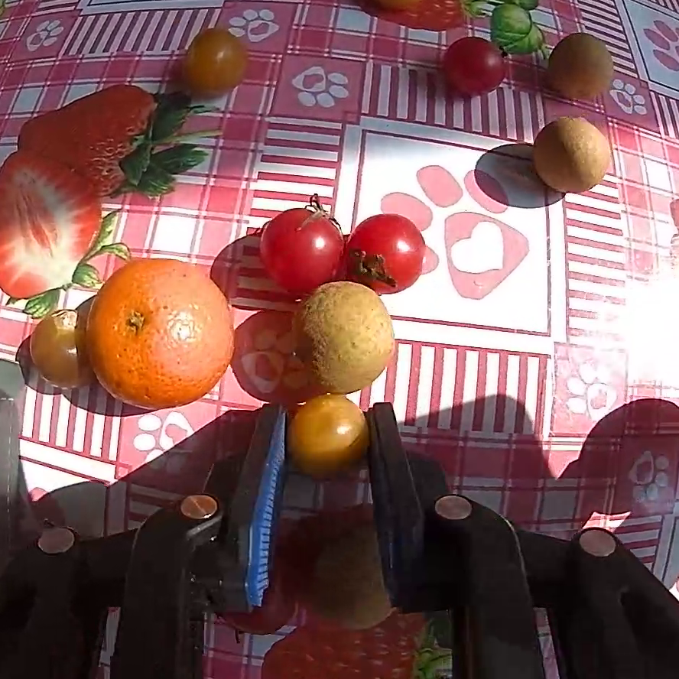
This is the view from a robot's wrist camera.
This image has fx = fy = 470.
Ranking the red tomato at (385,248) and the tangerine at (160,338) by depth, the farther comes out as the red tomato.
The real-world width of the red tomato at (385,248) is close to 0.021 m.
